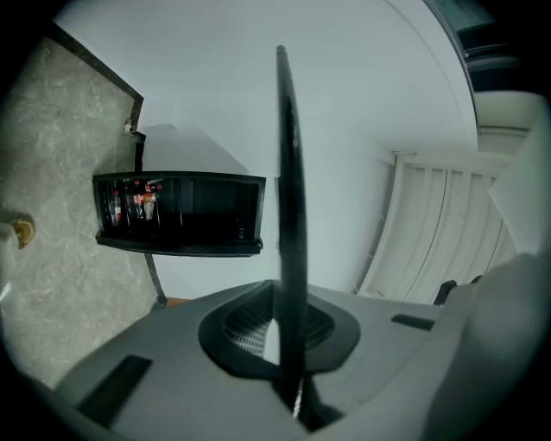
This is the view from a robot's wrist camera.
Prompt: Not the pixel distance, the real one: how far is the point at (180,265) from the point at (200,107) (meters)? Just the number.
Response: 1.287

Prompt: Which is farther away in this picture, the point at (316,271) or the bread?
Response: No bread visible.

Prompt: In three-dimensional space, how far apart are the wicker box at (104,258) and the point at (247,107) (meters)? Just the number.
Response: Not in frame.

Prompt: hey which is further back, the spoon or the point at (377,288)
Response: Not in frame.

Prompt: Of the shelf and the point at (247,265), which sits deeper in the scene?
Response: point at (247,265)

